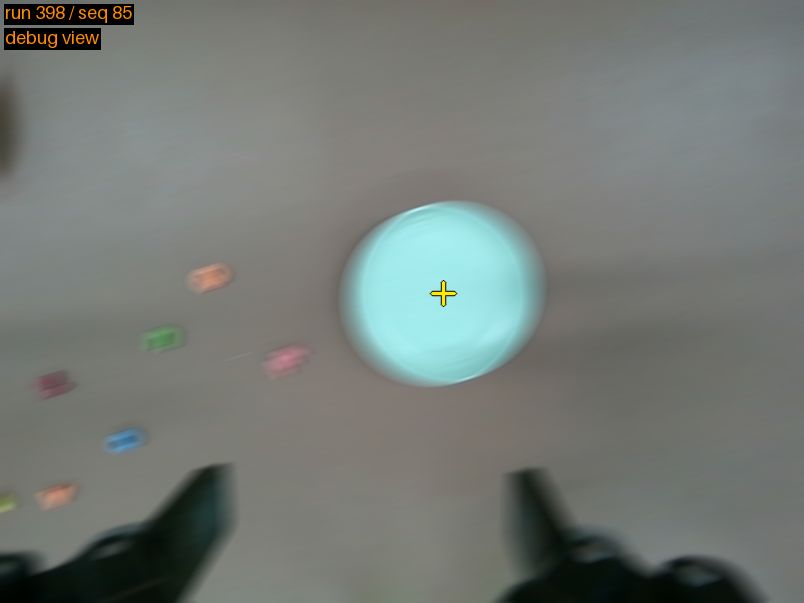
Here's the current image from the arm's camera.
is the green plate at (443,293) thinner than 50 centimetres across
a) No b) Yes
b) Yes
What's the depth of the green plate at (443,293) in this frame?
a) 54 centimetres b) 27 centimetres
a) 54 centimetres
